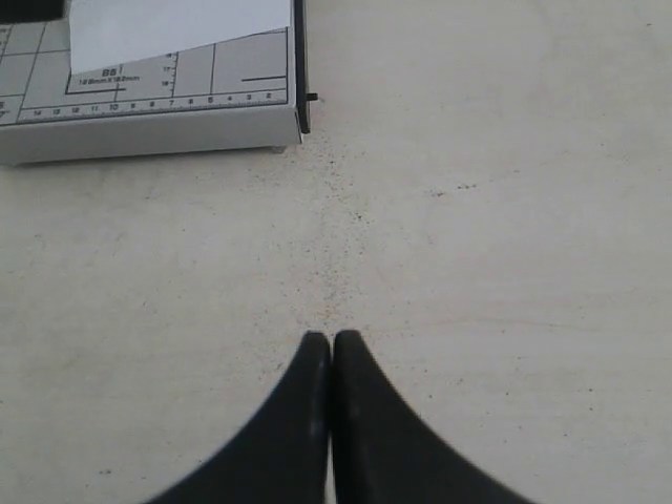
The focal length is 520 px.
From where the picture was taken, the surface at <489, 306> is about 24.7cm away.
The range from the camera to the surface at <615, 248> is 25.6cm.
Along the camera's viewing axis, the surface at <40, 465> is 23.1cm out.
Of the surface at <625, 27> and the surface at <596, 195>, the one in front from the camera's view is the surface at <596, 195>.
Relative to the camera, the surface at <397, 328> sits at a depth of 24.6cm.
